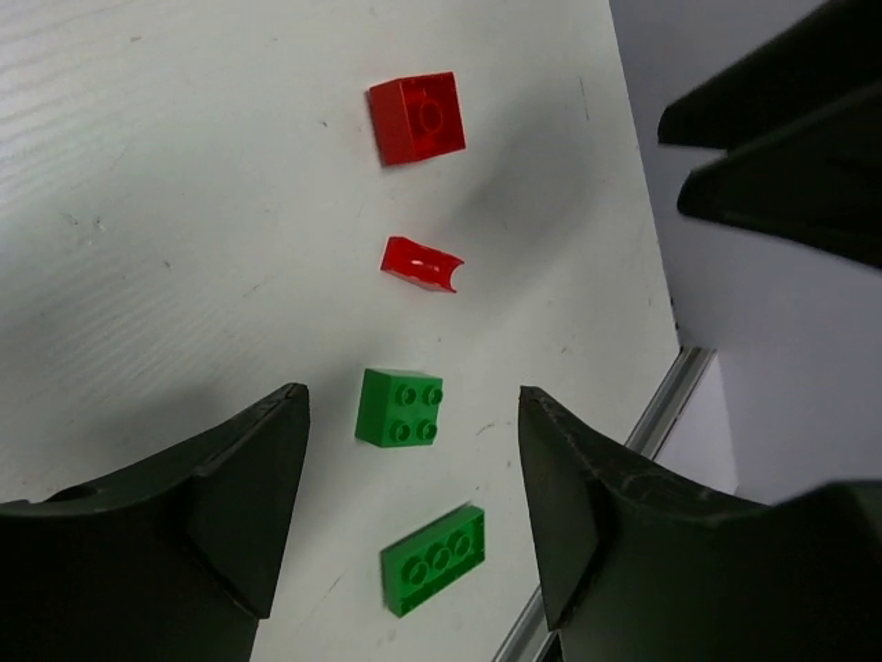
<question>In the frame, which way do you look from the green lego at (436, 555) to find the red lego at (415, 111): down or up?</question>
<answer>Up.</answer>
<question>width of the red lego at (415, 111) less than 0.71 inches?</question>
<answer>Nope.</answer>
